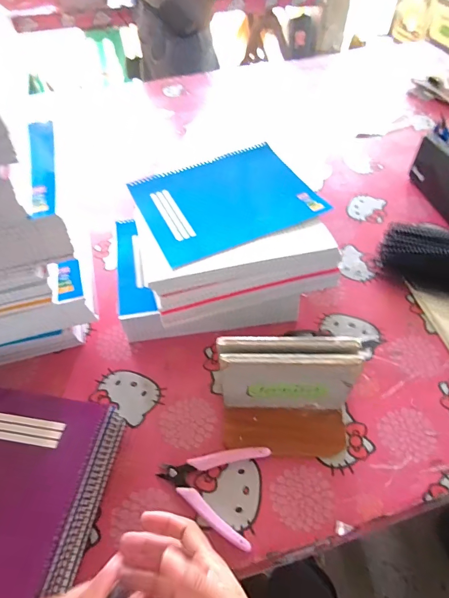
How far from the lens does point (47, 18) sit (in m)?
1.717

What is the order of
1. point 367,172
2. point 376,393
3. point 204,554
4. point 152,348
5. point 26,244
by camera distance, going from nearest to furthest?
point 204,554, point 26,244, point 376,393, point 152,348, point 367,172

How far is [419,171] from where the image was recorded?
0.734 metres

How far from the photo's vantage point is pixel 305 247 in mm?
480

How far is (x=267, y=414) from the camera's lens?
1.498 ft

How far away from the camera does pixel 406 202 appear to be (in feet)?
2.351

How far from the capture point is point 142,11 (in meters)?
1.552

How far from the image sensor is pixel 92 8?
1.655 metres

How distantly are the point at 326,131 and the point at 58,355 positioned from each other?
81.1 cm

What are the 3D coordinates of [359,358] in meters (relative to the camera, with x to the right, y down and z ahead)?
(0.138, 0.061, 0.378)

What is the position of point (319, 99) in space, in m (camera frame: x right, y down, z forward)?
(0.271, -0.566, 1.048)

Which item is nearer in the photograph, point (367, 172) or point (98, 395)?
point (98, 395)

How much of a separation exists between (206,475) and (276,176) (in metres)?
0.439

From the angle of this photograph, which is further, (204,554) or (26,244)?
(26,244)

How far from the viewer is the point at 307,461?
428mm

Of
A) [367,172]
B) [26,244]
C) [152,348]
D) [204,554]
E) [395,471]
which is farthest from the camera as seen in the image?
[367,172]

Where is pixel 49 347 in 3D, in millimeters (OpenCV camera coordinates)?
(-242, 67, 510)

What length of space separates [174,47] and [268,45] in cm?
54.7

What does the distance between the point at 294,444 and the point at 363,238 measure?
1.278 ft

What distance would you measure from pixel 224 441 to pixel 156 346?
16.8 centimetres

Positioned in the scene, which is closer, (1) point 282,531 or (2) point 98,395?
(1) point 282,531

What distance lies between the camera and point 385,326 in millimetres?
539

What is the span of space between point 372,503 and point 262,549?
0.421ft
